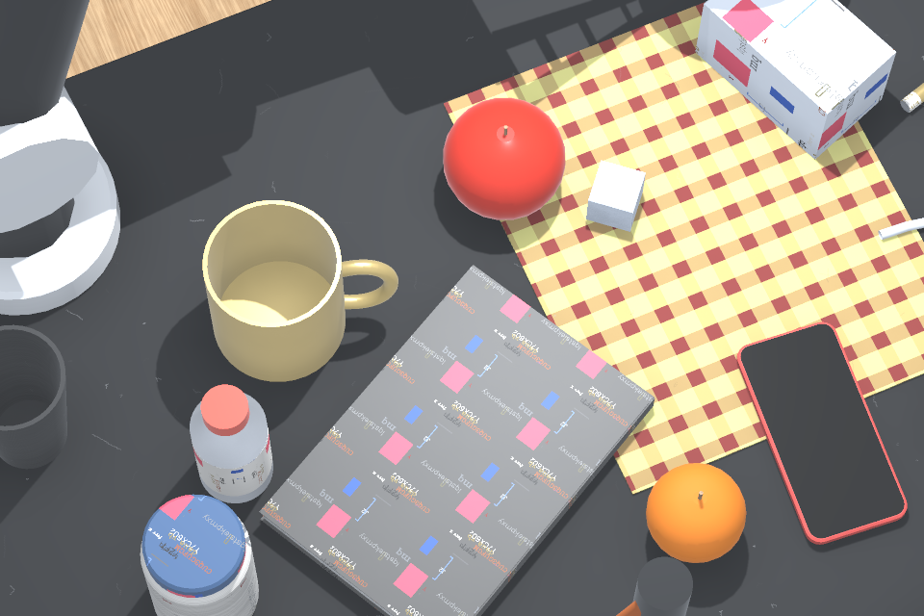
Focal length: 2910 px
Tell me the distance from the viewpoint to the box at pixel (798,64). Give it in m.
1.98
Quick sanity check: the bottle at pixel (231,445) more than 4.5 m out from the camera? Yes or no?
no
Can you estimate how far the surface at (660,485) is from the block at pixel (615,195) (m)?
0.22
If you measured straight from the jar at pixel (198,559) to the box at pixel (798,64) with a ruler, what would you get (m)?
0.54
